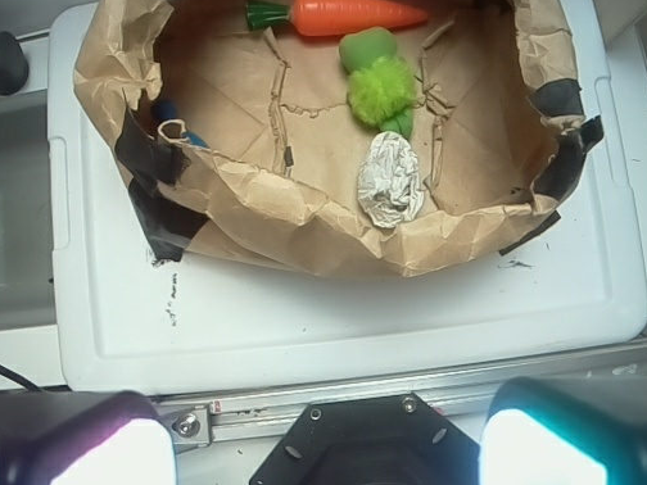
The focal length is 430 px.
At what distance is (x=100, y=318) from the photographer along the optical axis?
28.6 centimetres

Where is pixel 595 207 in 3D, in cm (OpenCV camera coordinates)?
(20.4, -2.7, 31.4)

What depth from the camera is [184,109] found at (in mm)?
310

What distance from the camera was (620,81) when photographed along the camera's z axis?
32.9cm

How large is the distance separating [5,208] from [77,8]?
16.5cm

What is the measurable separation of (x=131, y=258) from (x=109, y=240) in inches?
0.82

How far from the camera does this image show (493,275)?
0.303 meters

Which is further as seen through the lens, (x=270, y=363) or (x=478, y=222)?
(x=270, y=363)

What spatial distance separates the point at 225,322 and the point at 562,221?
0.256m

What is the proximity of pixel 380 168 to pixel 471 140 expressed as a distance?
77mm

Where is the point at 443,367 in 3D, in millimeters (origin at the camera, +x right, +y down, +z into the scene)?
(84, 87, 293)

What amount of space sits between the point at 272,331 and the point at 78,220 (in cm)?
16.0

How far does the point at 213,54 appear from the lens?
0.317 m

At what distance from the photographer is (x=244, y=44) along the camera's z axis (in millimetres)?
319

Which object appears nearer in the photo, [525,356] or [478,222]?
[478,222]

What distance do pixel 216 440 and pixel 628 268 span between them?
1.062 ft

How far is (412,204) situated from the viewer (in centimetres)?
28.4

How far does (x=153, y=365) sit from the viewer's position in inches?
11.16

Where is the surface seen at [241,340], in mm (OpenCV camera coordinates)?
(-56, 68, 289)

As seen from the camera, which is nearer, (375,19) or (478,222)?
(478,222)

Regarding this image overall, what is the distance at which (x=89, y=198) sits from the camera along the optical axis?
0.978ft
